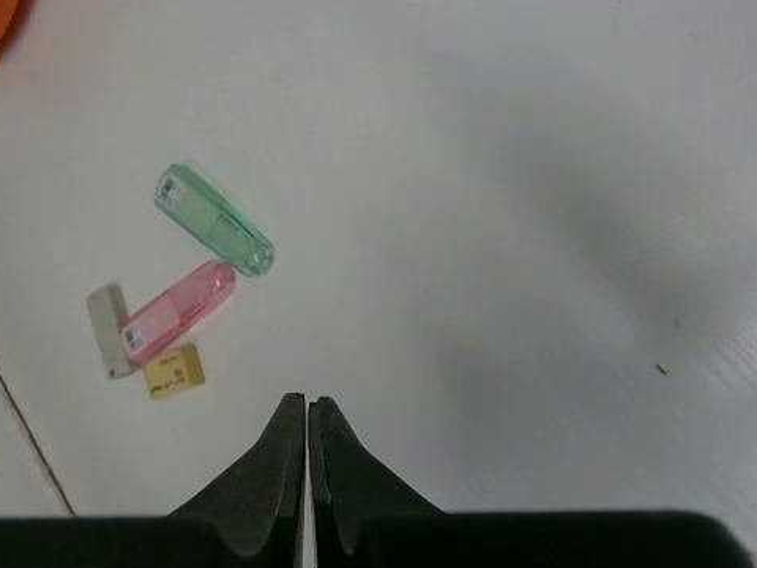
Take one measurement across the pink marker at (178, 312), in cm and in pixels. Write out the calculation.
Actual span ≈ 2.5 cm
Edge pixels: (164, 294), (190, 328)
Span in pixels = √((190 - 164)² + (328 - 294)²) = 43 px
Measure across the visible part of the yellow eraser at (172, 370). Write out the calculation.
Actual span ≈ 2.2 cm
Edge pixels: (166, 353), (180, 390)
Span in pixels = √((180 - 166)² + (390 - 353)²) = 40 px
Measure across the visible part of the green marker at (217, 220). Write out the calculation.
Actual span ≈ 2.5 cm
Edge pixels: (199, 240), (231, 205)
Span in pixels = √((231 - 199)² + (240 - 205)²) = 47 px
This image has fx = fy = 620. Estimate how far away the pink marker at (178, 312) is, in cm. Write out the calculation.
Depth = focal length · actual span / span in pixels = 620 · 2.5 / 43 = 36.0 cm
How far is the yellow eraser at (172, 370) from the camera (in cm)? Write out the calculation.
Depth = focal length · actual span / span in pixels = 620 · 2.2 / 40 = 34.1 cm
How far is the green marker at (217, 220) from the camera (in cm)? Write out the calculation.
Depth = focal length · actual span / span in pixels = 620 · 2.5 / 47 = 33.0 cm
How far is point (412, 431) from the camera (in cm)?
28.2
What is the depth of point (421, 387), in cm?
27.9
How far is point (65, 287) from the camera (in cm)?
40.5
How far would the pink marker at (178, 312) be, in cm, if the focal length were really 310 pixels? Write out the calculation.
Depth = focal length · actual span / span in pixels = 310 · 2.5 / 43 = 18.0 cm
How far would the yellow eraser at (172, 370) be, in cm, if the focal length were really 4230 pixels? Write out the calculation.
Depth = focal length · actual span / span in pixels = 4230 · 2.2 / 40 = 232.7 cm
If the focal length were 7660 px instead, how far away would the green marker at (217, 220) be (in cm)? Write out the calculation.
Depth = focal length · actual span / span in pixels = 7660 · 2.5 / 47 = 407.4 cm
